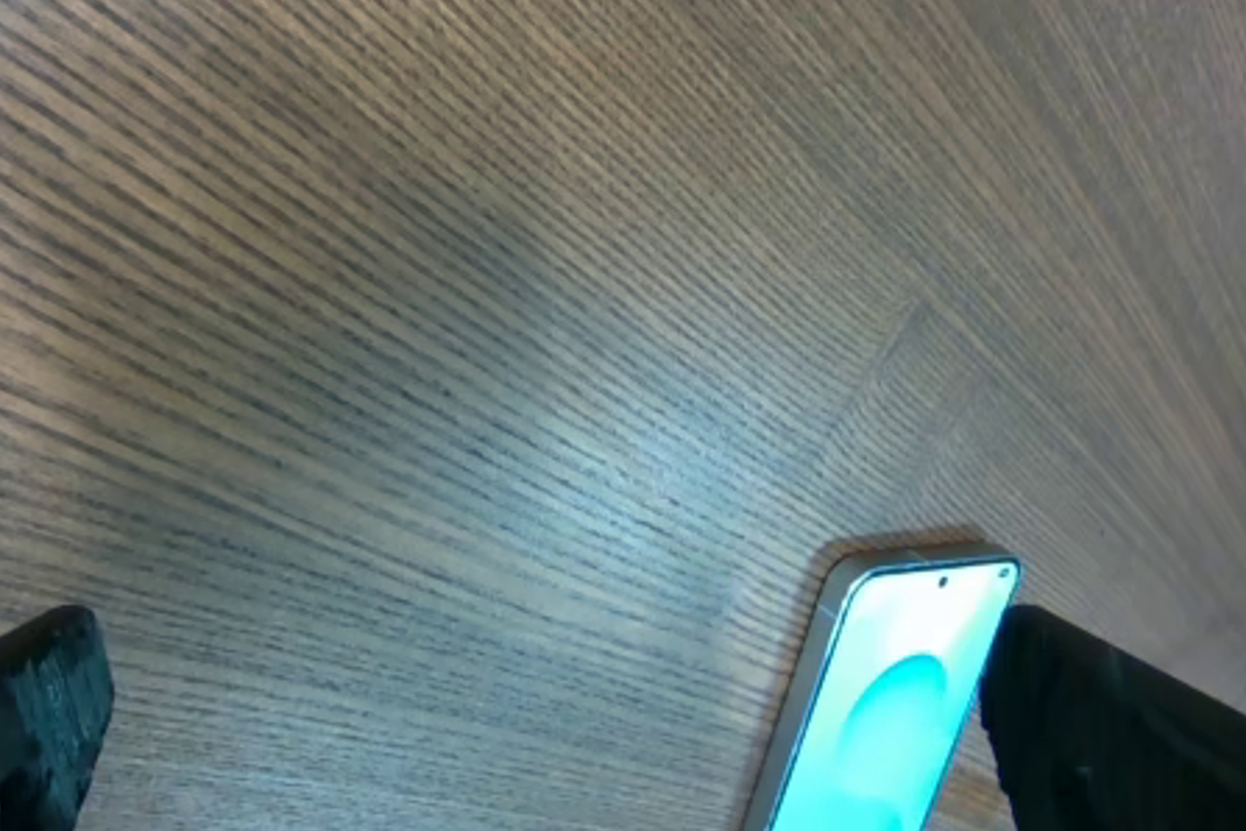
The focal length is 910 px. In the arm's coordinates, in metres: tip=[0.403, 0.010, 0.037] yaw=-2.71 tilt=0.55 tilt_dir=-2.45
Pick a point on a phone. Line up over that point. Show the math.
Phone: pixel (907, 614)
Where the gripper would land: (372, 458)
Offset right in the picture ≈ 0.127 m
Offset up in the picture ≈ -0.069 m
Picture right, in the arm's axes = (cos(yaw), sin(yaw)) = (cos(-2.71), sin(-2.71)) = (-0.908, -0.418)
Picture up, in the arm's axes = (-sin(yaw), cos(yaw)) = (0.418, -0.908)
Move = offset right × picture right + offset up × picture up = 0.127 × (-0.908, -0.418) + (-0.069) × (0.418, -0.908) = (-0.144, 0.010) m
Target = tip + move = (0.403, 0.010) + (-0.144, 0.010) = (0.259, 0.020) m
Distance to move = √((-0.144)² + 0.010²) = 0.144 m
Lined up to begin with (within 0.02 m)? 0.144 ≥ 0.02, so no
